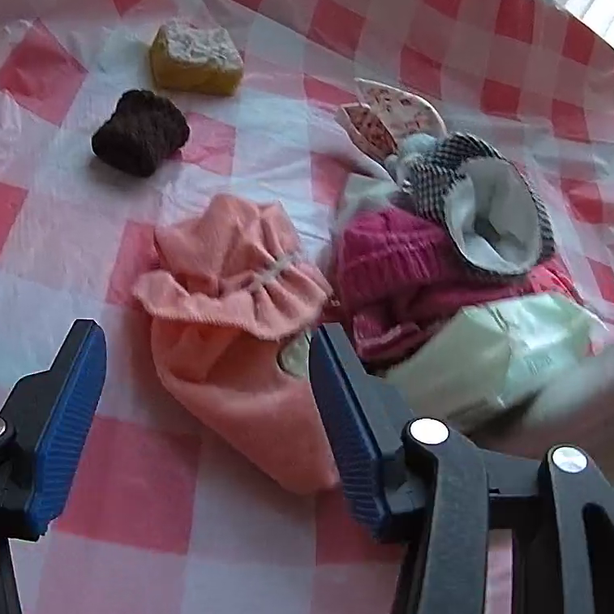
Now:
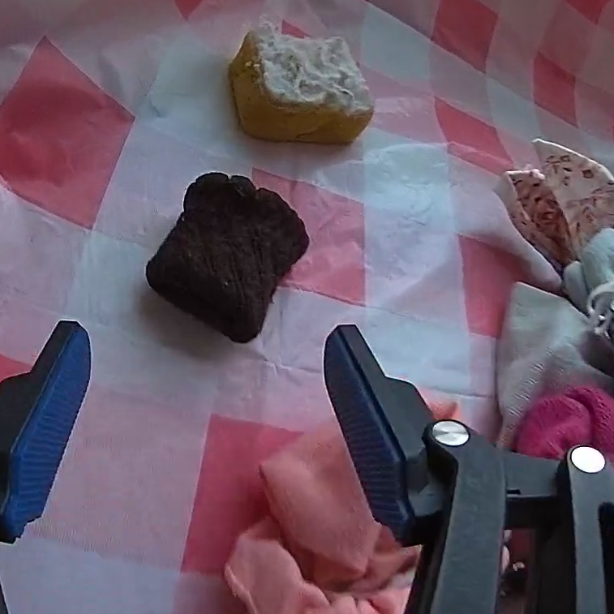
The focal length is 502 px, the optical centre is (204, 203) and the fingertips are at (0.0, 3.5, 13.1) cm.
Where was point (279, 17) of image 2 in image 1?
[187, 21]
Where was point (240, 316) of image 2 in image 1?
[143, 156]
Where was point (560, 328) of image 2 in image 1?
[374, 187]
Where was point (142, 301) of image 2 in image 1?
[88, 162]
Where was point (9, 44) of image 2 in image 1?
[19, 18]
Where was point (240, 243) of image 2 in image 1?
[145, 120]
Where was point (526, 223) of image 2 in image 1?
[362, 141]
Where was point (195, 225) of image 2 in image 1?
[119, 113]
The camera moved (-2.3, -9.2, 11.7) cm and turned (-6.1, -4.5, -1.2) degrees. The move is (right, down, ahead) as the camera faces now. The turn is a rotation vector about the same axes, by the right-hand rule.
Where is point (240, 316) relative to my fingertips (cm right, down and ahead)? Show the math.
In image 1: (143, 156)
Lens distortion: small
Without the rotation = (143, 156) rotated by (6.1, 4.5, 1.2) degrees = (184, 101)
Disparity in y = 101 − 316 = -215 px
Pixels from centre = 101 − 203 = -102 px
Depth = (focal length × move down − pixels from centre × move ahead) ÷ disparity = (502 × (-9.2) − (-102) × 11.7) ÷ (-215) = (-4618.4 − (-1193.4)) ÷ (-215) = -3425 ÷ (-215) = 15.9 cm
Right of the camera = (x − centre x) × depth ÷ focal length = (240 − 204) × 15.9 ÷ 502 = 1.1 cm
Down from the camera = (y − centre y) × depth ÷ focal length = (316 − 203) × 15.9 ÷ 502 = 3.6 cm
Offset = (right, down, depth) − fingertips = (1.1, 3.6, 15.9) − (0.0, 3.5, 13.1) = (1.1, 0.1, 2.8) cm
Is that point where the fingertips would close? no
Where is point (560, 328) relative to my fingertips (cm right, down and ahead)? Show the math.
In image 1: (374, 187)
Lens distortion: too large to triangulate
Depth by eye ≈ 17.1 cm
Right of the camera ≈ 15.4 cm
Down from the camera ≈ 5.4 cm
Offset = (right, down, depth) − fingertips = (15.4, 5.4, 17.1) − (0.0, 3.5, 13.1) = (15.4, 1.9, 4.0) cm
Is that point where the fingertips would close? no
